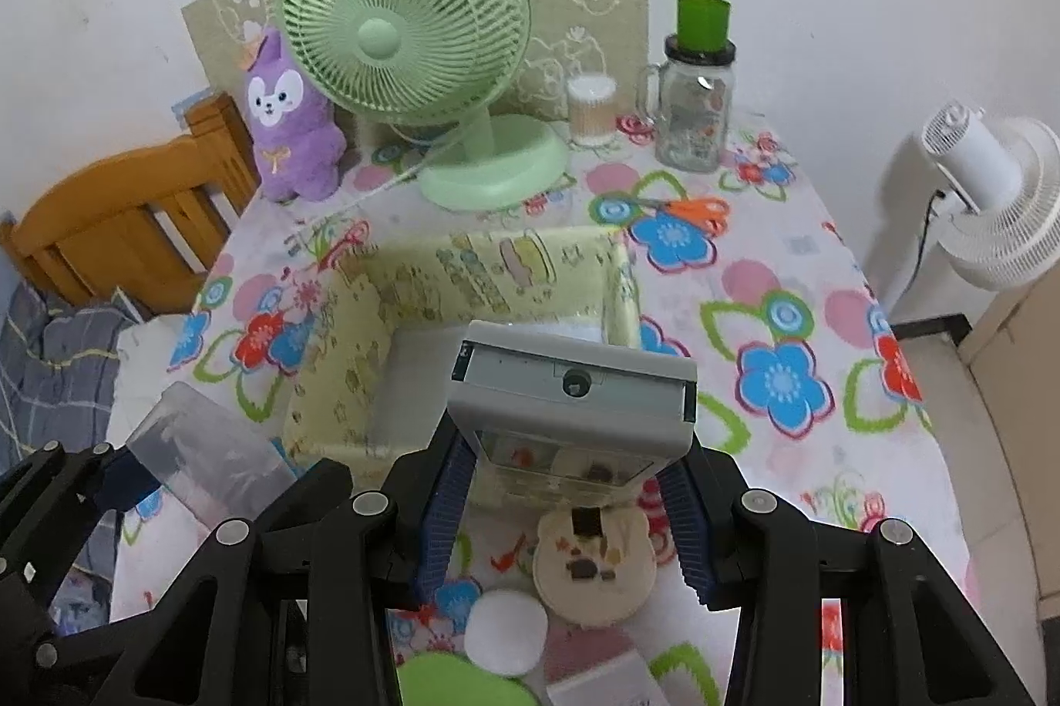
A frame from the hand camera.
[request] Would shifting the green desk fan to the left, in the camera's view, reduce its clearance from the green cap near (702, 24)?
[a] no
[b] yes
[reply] a
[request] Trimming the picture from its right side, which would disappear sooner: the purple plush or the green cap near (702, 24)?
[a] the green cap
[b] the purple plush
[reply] a
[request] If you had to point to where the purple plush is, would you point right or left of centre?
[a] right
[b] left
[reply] b
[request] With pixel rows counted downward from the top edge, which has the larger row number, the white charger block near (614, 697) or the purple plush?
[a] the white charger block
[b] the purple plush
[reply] a
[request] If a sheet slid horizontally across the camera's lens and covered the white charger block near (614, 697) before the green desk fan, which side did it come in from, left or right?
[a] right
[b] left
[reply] a
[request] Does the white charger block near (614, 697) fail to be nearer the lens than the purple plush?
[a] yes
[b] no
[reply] b
